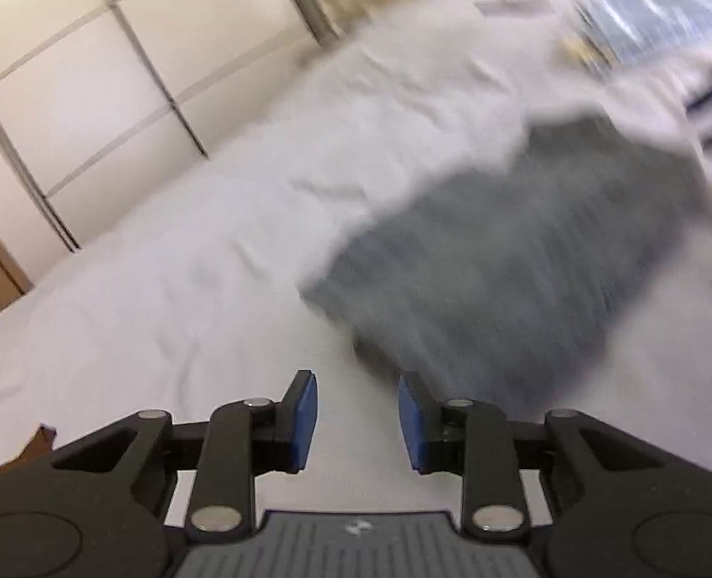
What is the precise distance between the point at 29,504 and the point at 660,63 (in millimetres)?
612

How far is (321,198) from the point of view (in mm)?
638

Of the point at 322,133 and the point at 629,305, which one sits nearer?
the point at 629,305

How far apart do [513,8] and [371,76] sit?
33.7cm

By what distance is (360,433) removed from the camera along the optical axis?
0.232 m

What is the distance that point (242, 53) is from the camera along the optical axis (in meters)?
2.223

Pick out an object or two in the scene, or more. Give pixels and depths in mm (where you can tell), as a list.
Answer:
- blue-and-white patterned cloth [645, 22]: 477 mm
- bed [162, 292]: 612 mm
- grey garment [510, 254]

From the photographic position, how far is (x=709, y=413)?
0.552ft

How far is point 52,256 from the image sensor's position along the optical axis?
198.8 centimetres

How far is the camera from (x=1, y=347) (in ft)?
2.565

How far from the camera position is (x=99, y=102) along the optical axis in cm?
194.6

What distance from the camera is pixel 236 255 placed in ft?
1.977

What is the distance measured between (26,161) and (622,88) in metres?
2.367

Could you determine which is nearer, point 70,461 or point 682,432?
point 70,461

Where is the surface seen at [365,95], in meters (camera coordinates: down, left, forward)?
(-0.398, -0.019, 0.932)

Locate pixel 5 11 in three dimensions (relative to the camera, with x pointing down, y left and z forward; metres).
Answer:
(-1.312, 1.704, 1.543)

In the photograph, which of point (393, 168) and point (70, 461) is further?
point (393, 168)
